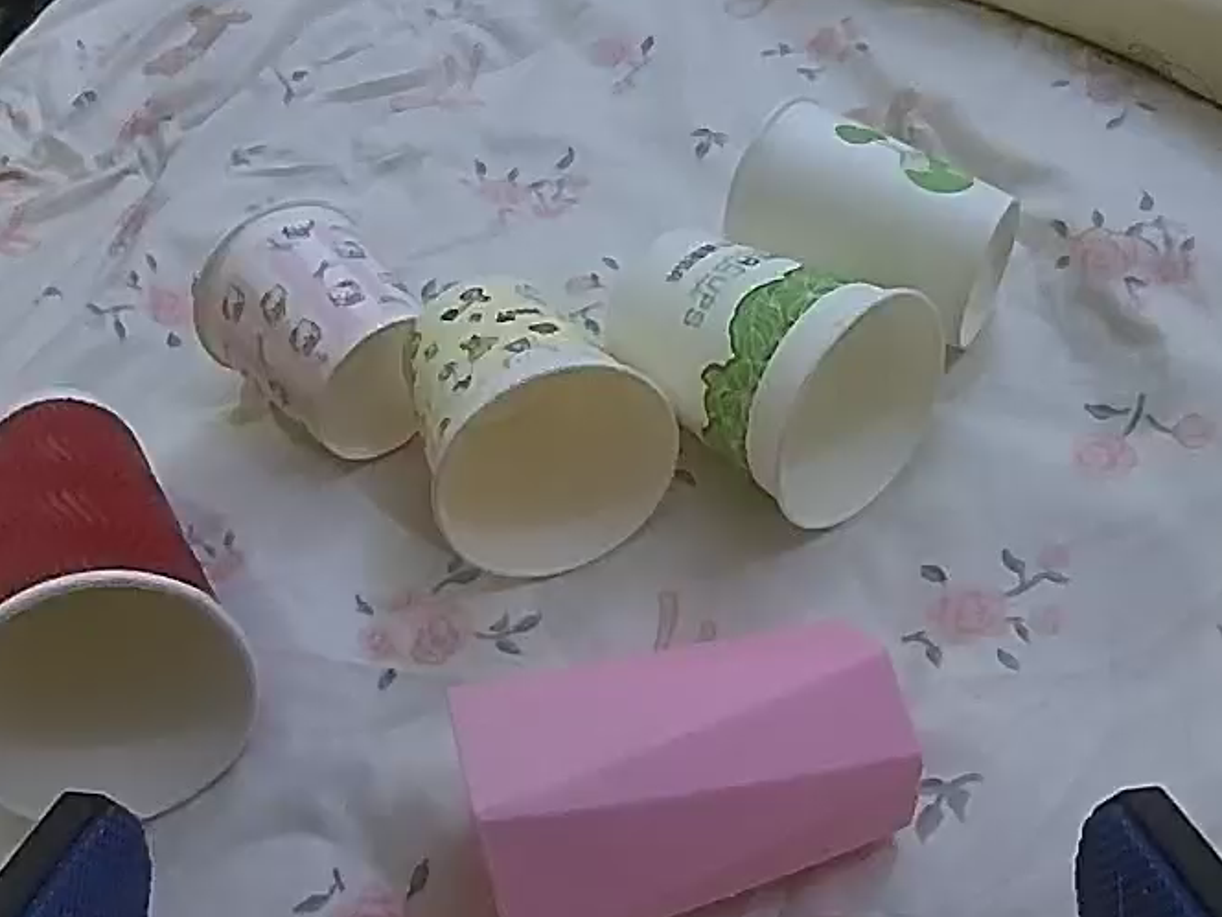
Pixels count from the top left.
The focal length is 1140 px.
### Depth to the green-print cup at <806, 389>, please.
Roughly 28.1 cm from the viewpoint.

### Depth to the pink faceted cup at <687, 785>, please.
Roughly 22.1 cm from the viewpoint.

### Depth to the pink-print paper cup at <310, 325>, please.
Roughly 33.5 cm from the viewpoint.

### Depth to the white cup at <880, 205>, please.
Roughly 32.8 cm from the viewpoint.

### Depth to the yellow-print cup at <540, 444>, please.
Roughly 29.9 cm from the viewpoint.

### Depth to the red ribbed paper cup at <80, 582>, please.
Roughly 24.8 cm from the viewpoint.

